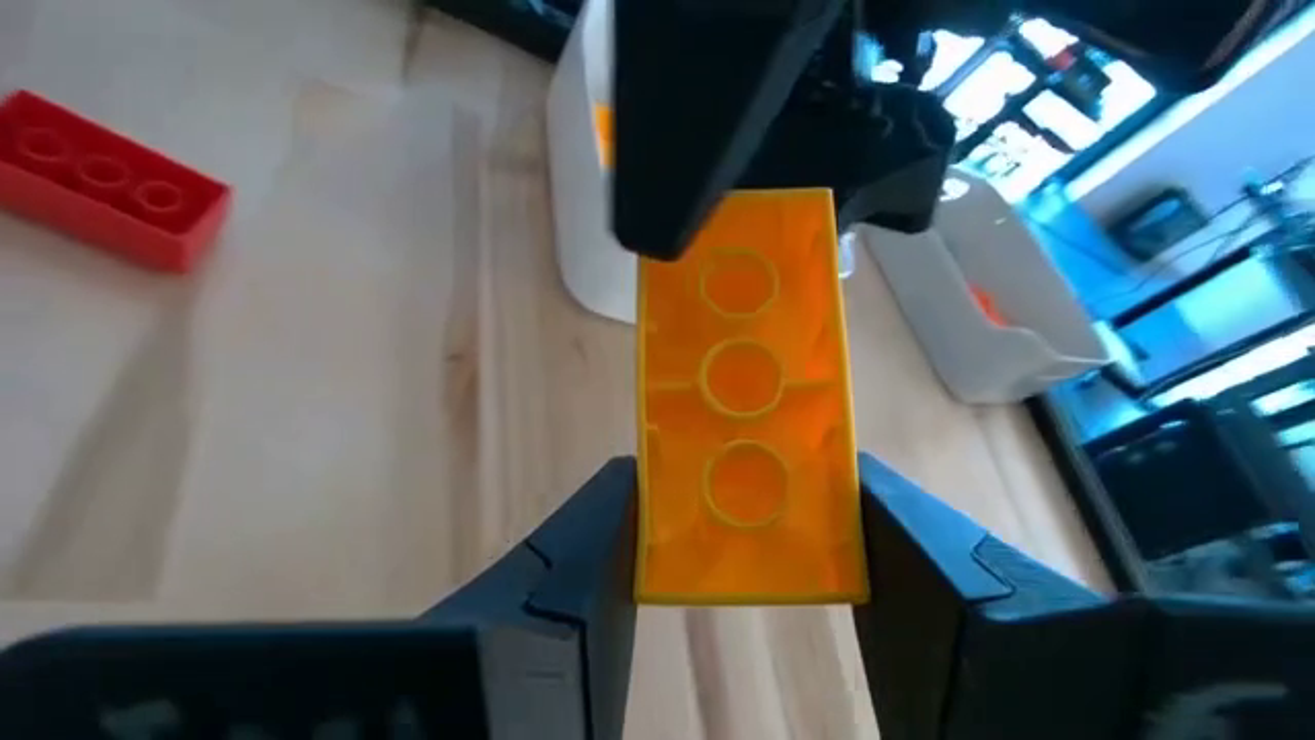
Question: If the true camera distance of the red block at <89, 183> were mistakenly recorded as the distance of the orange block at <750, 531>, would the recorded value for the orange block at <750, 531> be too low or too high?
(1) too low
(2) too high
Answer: 2

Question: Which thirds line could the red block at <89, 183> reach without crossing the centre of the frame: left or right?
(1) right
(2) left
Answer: 2

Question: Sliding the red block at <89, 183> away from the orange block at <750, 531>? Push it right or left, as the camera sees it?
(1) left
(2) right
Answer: 1

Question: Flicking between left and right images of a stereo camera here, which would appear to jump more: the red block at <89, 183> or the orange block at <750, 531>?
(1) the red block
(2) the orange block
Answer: 2

